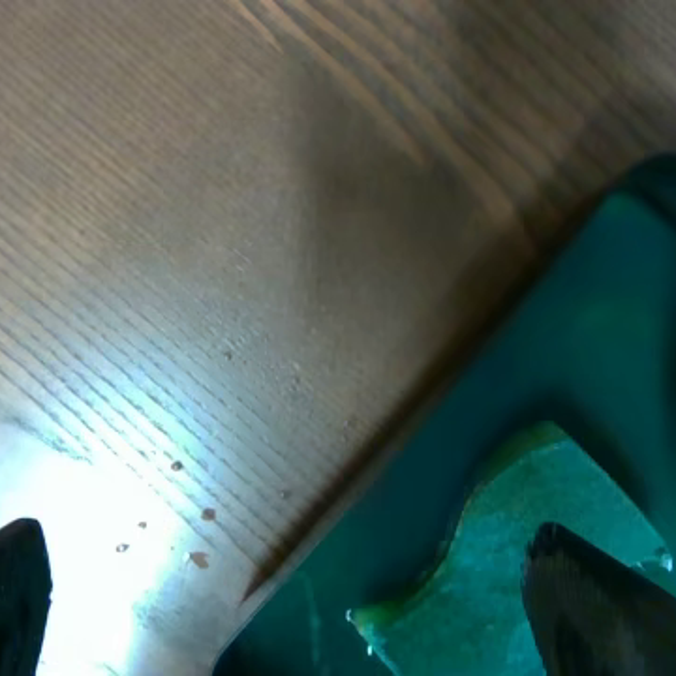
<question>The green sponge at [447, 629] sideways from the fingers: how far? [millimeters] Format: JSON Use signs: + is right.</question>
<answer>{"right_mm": 62}</answer>
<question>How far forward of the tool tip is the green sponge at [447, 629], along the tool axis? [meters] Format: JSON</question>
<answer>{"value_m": 0.092}</answer>
